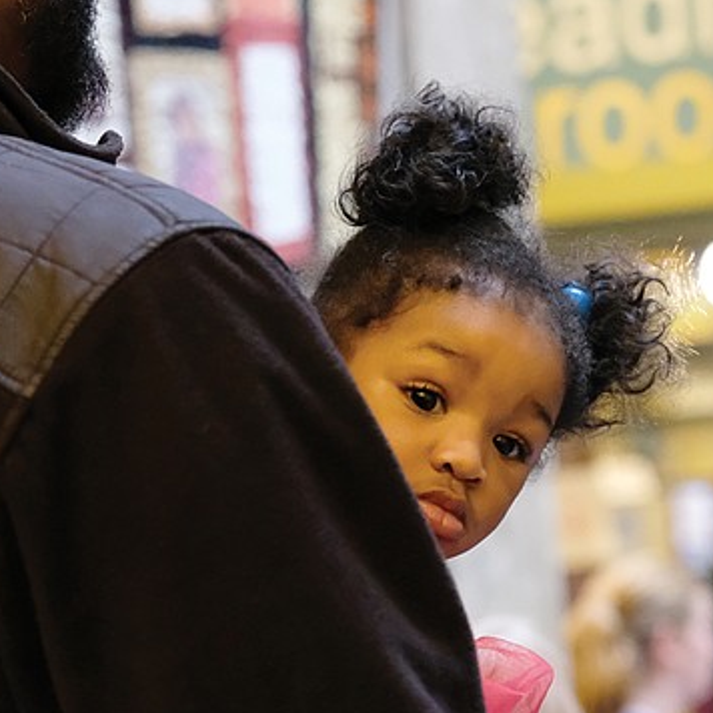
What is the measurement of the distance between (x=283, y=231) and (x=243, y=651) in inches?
128

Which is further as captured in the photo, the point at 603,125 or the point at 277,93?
the point at 603,125

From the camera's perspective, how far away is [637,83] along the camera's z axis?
432 inches

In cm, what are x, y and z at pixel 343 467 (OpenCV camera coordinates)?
(-1, 5, 125)

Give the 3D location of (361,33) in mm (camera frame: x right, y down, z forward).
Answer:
(9, -593, 4649)

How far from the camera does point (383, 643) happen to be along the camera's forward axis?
1.22 metres

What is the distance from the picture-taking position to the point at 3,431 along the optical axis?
119cm

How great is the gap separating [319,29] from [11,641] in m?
3.41

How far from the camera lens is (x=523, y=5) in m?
11.1

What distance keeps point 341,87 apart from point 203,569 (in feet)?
11.2

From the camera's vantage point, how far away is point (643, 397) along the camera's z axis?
7.52ft

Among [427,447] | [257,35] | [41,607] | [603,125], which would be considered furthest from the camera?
[603,125]

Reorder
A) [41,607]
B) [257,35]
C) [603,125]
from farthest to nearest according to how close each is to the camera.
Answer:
[603,125], [257,35], [41,607]

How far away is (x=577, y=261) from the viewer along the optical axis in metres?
2.27

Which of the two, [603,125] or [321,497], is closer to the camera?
[321,497]

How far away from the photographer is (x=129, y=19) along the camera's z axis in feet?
13.6

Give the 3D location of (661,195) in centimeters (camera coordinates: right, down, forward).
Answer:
(135, -71, 1119)

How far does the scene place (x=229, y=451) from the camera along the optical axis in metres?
1.21

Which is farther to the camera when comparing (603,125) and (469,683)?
(603,125)

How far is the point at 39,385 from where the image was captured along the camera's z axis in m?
1.20

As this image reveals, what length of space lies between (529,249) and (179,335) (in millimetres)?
945

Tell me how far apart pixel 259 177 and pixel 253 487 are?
318 centimetres

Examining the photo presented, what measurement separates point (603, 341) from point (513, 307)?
0.64 feet
